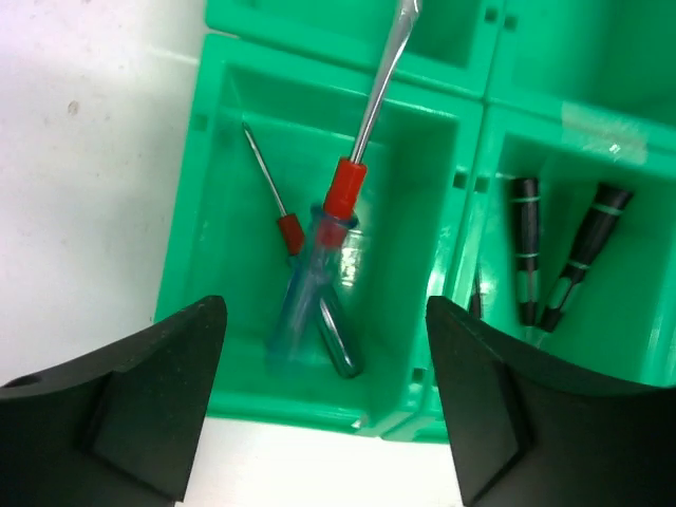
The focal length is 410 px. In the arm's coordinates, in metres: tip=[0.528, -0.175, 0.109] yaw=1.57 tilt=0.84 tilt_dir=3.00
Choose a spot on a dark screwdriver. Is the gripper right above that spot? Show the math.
Dark screwdriver: at (611, 200)
Spot straight below the gripper: (310, 283)
Error right in the image ~ 0.166 m
Error up in the image ~ 0.044 m
Image right, in the arm's axes = (cos(yaw), sin(yaw)) = (cos(1.57), sin(1.57)) = (0.001, 1.000)
Image up, in the arm's axes = (-sin(yaw), cos(yaw)) = (-1.000, 0.001)
Move = error right * image right + error up * image up = 0.166 * (0.001, 1.000) + 0.044 * (-1.000, 0.001) = (-0.044, 0.166) m
New position = tip + move = (0.528, -0.175) + (-0.044, 0.166) = (0.484, -0.009) m
Length of the move = sqrt((-0.044)**2 + 0.166**2) = 0.172 m
Lined up (within 0.02 m)? 0.172 >= 0.02, so no
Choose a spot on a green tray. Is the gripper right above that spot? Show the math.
Green tray: at (301, 105)
Spot straight below the gripper: (310, 283)
Error right in the image ~ -0.004 m
Error up in the image ~ 0.088 m
Image right, in the arm's axes = (cos(yaw), sin(yaw)) = (cos(1.57), sin(1.57)) = (0.001, 1.000)
Image up, in the arm's axes = (-sin(yaw), cos(yaw)) = (-1.000, 0.001)
Move = error right * image right + error up * image up = -0.004 * (0.001, 1.000) + 0.088 * (-1.000, 0.001) = (-0.088, -0.004) m
New position = tip + move = (0.528, -0.175) + (-0.088, -0.004) = (0.440, -0.179) m
Length of the move = sqrt((-0.088)**2 + (-0.004)**2) = 0.088 m
Lined up (within 0.02 m)? 0.088 >= 0.02, so no
